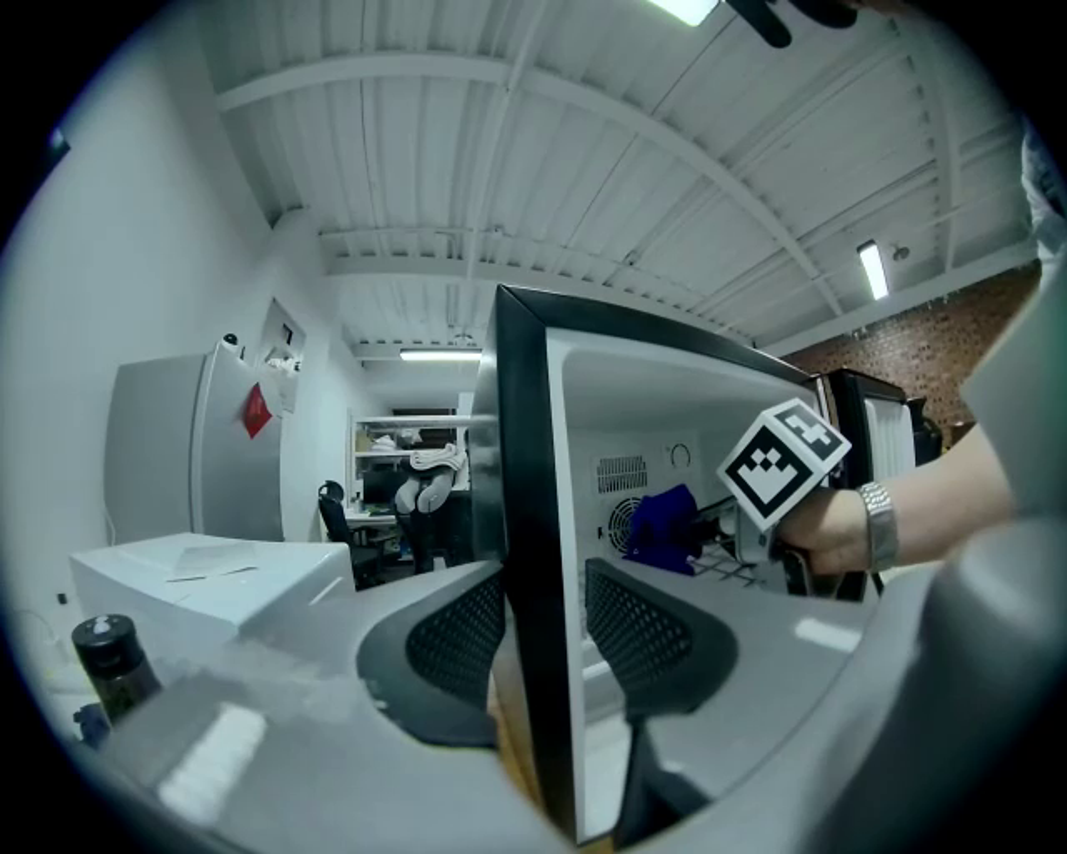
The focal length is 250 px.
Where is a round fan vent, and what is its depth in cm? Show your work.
Location: (621, 517)
Edges: (614, 548), (626, 499)
Size in the image = √((626 - 614)² + (548 - 499)²) = 50 px
True size ≈ 7.0 cm
Distance from the camera = focal length × true size / size in the image = 250 × 7.0 / 50 = 35.0 cm
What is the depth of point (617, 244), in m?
1.780
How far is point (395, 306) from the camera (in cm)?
229.4
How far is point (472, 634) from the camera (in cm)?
7.1
